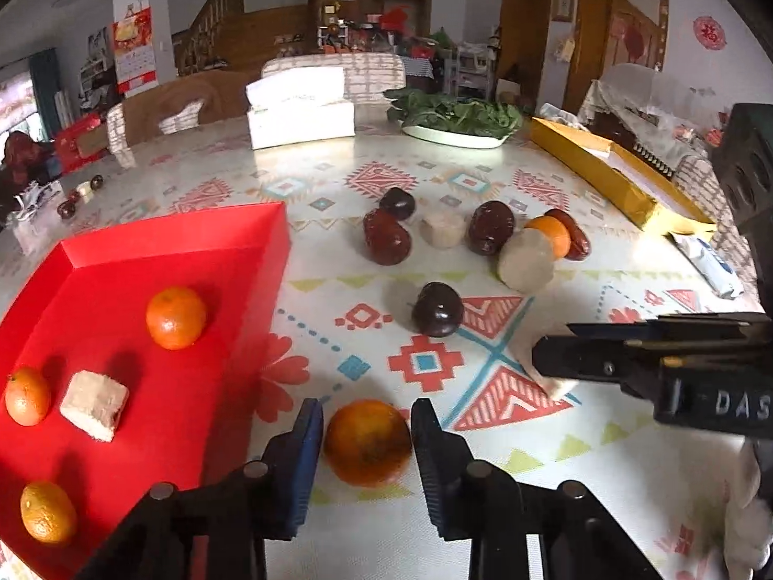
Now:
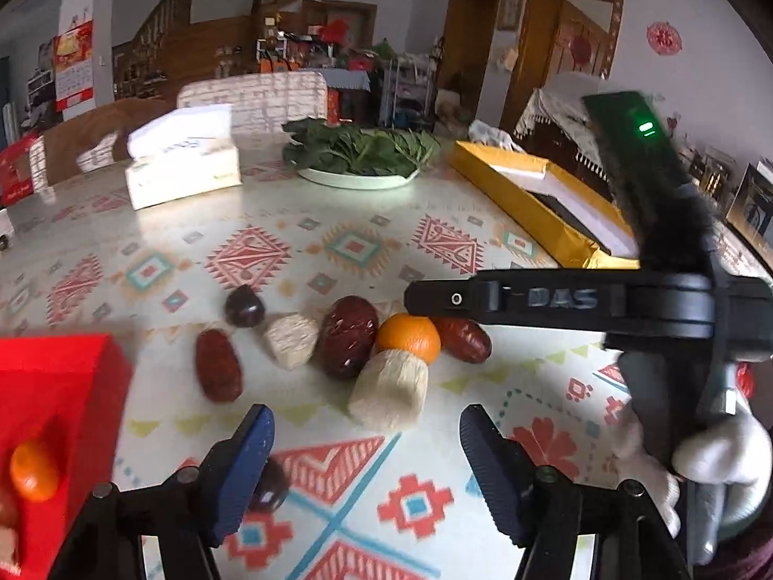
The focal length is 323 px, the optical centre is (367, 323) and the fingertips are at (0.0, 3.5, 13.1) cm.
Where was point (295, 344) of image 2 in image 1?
[450, 226]
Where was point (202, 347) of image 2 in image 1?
[373, 222]
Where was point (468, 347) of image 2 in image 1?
[578, 245]
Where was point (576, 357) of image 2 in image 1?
[648, 277]
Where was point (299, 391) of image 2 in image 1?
[451, 262]
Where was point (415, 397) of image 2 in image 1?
[550, 269]
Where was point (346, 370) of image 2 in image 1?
[490, 250]
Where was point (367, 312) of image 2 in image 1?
[503, 209]
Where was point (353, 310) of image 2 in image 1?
[492, 206]
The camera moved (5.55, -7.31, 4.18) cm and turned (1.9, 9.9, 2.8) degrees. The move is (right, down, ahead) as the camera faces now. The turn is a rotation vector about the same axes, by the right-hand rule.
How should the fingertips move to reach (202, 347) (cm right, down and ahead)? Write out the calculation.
Match in image 1: (373, 222)
Lens distortion: too large to triangulate
Depth ≈ 15.5 cm
Right of the camera ≈ -8.7 cm
Down from the camera ≈ 1.3 cm
From the fingertips = (right, down, depth) - fingertips = (-8.7, 1.3, 15.5) - (0.0, 3.5, 13.1) = (-8.7, -2.2, 2.4) cm
Between the fingers? no
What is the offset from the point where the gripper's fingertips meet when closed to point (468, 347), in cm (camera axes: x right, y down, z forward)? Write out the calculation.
Match in image 1: (578, 245)
Lens distortion: too large to triangulate
Depth ≈ 18.8 cm
Right of the camera ≈ 6.1 cm
Down from the camera ≈ 1.4 cm
From the fingertips = (right, down, depth) - fingertips = (6.1, 1.4, 18.8) - (0.0, 3.5, 13.1) = (6.1, -2.1, 5.7) cm
Between the fingers? no
